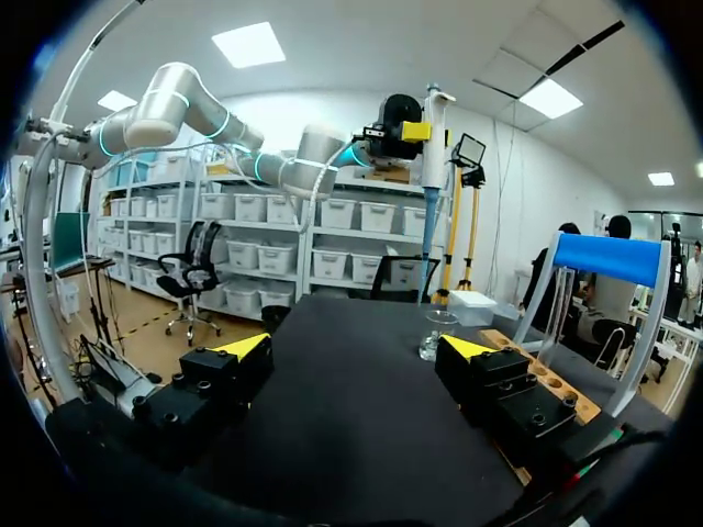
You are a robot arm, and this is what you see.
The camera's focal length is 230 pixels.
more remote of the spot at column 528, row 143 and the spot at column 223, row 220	The spot at column 528, row 143.
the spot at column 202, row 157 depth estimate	176 cm.
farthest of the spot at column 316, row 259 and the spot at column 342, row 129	The spot at column 342, row 129.
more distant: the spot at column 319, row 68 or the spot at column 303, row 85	The spot at column 303, row 85.
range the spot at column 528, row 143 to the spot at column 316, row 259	309 cm.
